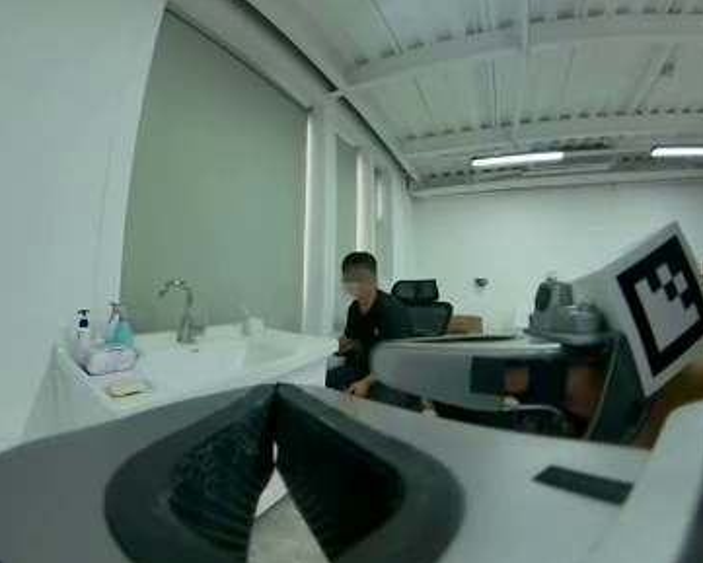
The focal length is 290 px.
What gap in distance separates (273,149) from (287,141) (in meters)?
0.200

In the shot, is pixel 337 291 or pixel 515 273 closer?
pixel 337 291

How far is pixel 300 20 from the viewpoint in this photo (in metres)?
1.492

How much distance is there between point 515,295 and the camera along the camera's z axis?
4.582 m

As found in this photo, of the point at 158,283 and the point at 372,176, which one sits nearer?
the point at 158,283

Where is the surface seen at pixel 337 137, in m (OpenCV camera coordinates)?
(-0.089, -1.425, 2.728)

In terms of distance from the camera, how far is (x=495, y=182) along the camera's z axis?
14.438 feet

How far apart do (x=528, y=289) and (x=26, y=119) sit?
553.2cm

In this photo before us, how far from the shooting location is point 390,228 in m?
3.781

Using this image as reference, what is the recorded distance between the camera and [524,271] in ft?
14.833

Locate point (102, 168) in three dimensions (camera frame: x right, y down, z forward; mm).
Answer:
(-851, -384, 731)

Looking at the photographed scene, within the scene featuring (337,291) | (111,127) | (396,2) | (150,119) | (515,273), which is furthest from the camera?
(515,273)

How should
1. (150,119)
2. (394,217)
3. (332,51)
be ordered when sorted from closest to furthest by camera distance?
(150,119)
(332,51)
(394,217)

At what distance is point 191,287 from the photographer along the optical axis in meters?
1.342

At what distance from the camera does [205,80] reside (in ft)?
4.162

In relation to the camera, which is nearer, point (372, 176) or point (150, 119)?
point (150, 119)

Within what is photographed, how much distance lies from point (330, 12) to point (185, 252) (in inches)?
73.48

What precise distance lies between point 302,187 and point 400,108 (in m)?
1.577

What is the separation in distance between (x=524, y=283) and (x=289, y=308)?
394.8 centimetres

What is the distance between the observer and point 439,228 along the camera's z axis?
4.905 m

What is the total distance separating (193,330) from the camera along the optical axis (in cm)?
106.5

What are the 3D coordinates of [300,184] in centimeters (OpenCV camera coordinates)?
(-38.1, -76.9, 221.1)

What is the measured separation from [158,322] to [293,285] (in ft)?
3.669
